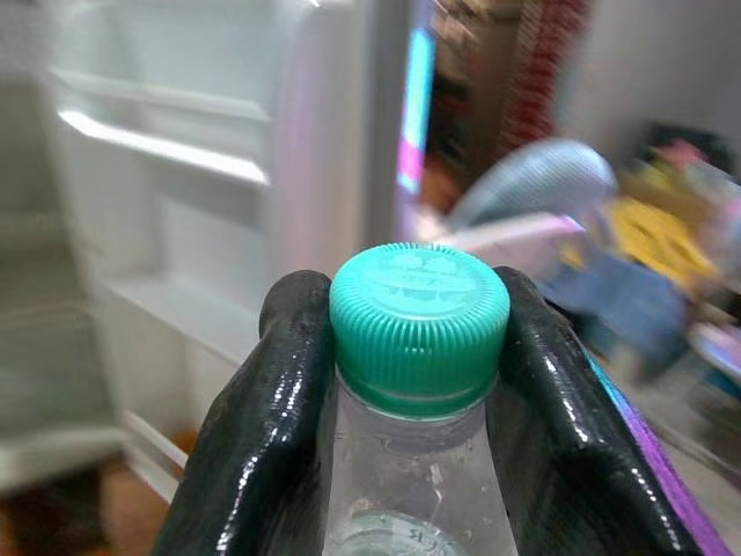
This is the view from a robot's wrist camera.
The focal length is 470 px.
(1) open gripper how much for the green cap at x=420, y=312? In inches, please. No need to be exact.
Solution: About 1 inch across.
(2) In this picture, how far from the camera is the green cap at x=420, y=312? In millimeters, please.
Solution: Approximately 72 millimeters.
